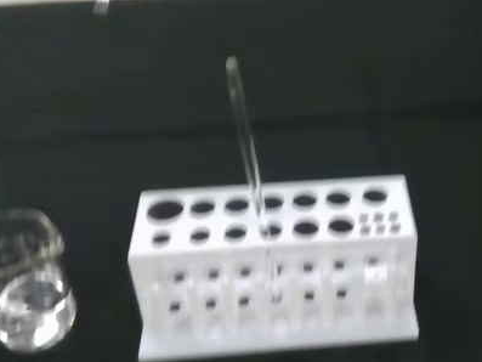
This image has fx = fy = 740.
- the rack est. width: 13.8 cm
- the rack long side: 22.8 cm
